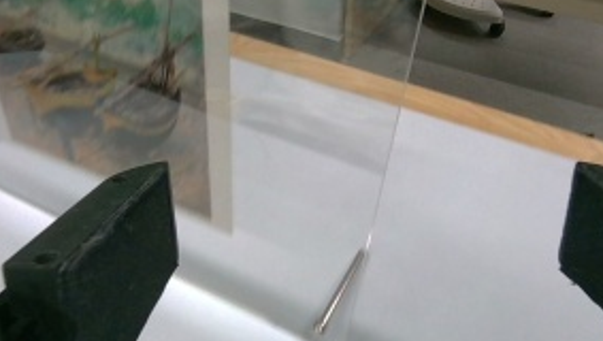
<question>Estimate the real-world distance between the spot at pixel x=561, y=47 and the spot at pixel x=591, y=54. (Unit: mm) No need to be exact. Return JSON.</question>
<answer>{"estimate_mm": 107}</answer>
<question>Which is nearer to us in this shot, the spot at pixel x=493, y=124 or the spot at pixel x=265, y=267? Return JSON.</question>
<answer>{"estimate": "spot at pixel x=265, y=267"}</answer>
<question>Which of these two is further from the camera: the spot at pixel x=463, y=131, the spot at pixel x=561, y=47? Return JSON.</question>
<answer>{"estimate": "spot at pixel x=561, y=47"}</answer>
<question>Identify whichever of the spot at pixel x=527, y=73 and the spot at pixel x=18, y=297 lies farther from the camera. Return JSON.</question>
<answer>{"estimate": "spot at pixel x=527, y=73"}</answer>
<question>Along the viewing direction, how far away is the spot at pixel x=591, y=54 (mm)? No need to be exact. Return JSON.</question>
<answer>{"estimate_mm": 1648}</answer>
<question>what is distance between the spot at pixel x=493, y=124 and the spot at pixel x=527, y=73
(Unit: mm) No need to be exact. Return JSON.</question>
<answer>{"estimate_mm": 1323}</answer>
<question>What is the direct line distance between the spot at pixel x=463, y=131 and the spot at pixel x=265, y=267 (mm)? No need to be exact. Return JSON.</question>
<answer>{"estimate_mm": 206}</answer>
